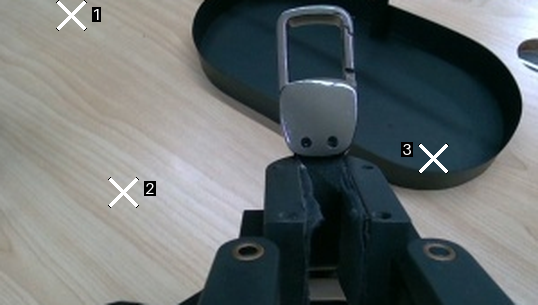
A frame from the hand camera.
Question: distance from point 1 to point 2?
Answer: 0.23 m

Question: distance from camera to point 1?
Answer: 0.43 m

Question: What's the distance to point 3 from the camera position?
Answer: 0.31 m

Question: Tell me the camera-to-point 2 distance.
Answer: 0.31 m

